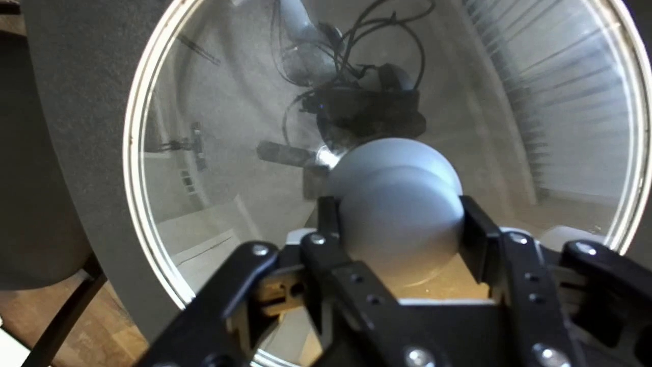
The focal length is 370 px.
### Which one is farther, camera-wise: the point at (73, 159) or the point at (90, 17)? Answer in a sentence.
In this photo, of the point at (73, 159) and the point at (90, 17), the more distant one is the point at (73, 159).

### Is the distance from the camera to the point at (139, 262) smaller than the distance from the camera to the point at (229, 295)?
nope

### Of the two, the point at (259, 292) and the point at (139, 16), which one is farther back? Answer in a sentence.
Given the point at (259, 292) and the point at (139, 16), the farther one from the lens is the point at (139, 16).

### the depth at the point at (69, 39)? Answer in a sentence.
In camera coordinates, the point at (69, 39) has a depth of 0.227 meters.

